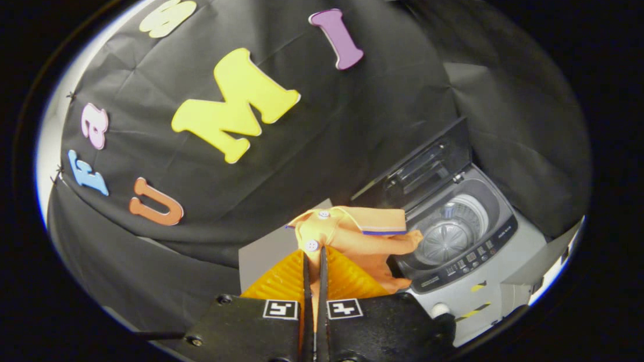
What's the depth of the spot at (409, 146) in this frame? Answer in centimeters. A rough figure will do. 89 cm
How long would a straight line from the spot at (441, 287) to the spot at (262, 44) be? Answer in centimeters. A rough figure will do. 94 cm
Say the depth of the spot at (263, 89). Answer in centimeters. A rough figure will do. 49 cm
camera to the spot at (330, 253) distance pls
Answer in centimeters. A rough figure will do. 13 cm
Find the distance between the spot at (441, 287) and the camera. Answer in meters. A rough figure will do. 0.34 m
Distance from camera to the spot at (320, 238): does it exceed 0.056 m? yes
